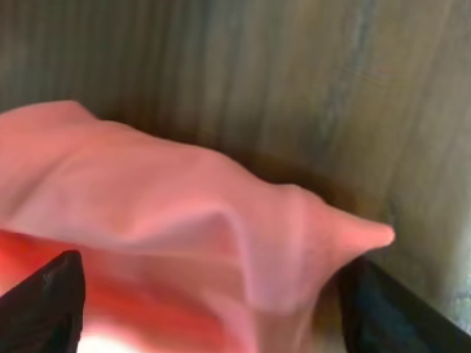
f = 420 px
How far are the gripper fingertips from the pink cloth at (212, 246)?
1.3cm
